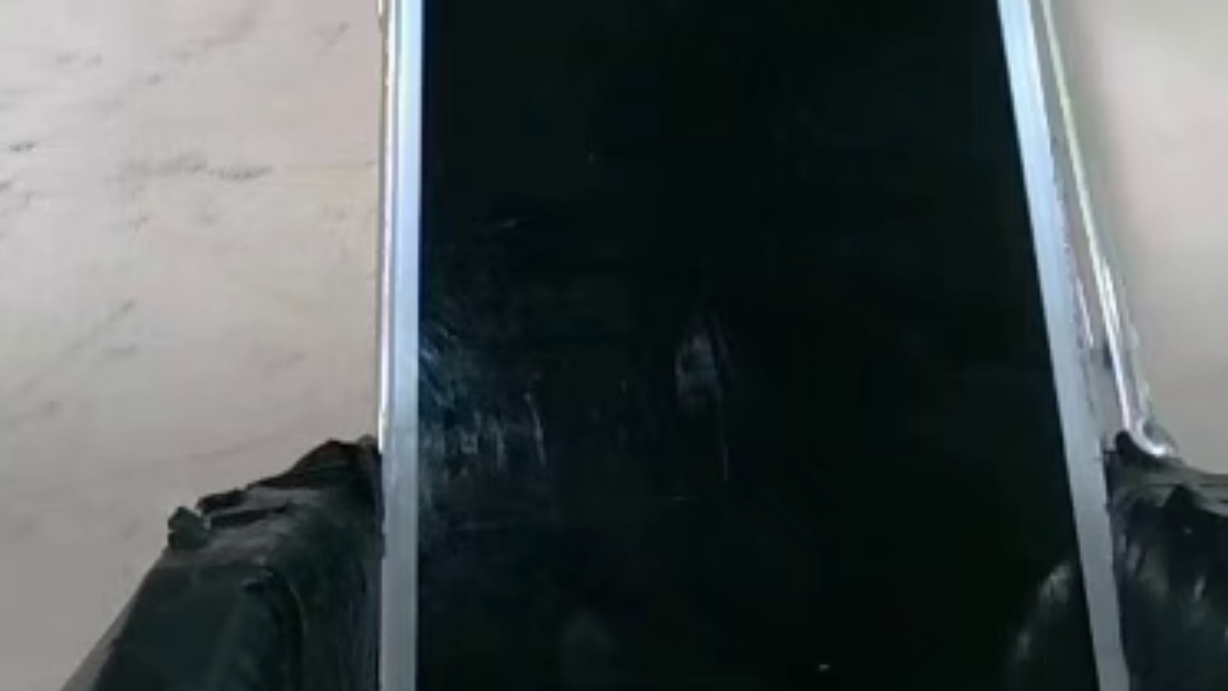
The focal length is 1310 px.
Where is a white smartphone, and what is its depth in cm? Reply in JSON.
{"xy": [755, 682], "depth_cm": 9.7}
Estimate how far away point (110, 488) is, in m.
0.111
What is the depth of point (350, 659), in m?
0.089
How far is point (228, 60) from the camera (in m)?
0.125
